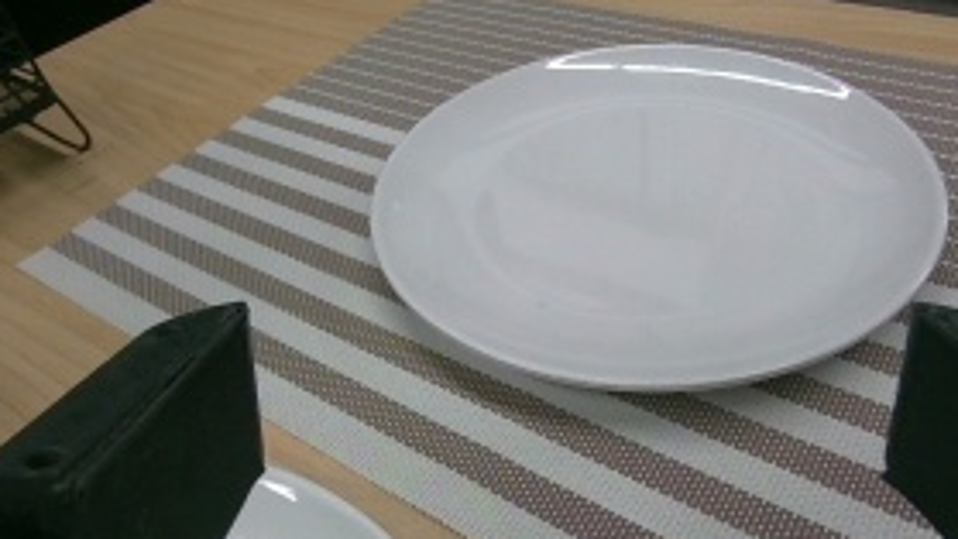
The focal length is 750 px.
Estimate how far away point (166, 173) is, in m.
0.348
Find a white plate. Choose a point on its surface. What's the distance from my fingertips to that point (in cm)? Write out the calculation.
Where the fingertips would meet: pixel (568, 331), depth ≈ 11.2 cm
White plate: pixel (660, 207), depth ≈ 28.1 cm
Forward = object depth − fingertip depth = 28.1 − 11.2 = 16.9 cm
Right of the fingertips ≈ 4.8 cm
Down from the fingertips ≈ -3.7 cm
Straight-line distance = √(forward² + right² + down²) = √(16.9² + 4.8² + (-3.7)²) = 18.0 cm
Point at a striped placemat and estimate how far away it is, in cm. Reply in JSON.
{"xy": [702, 509], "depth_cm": 19.5}
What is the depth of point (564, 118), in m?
0.329
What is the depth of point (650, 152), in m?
0.306
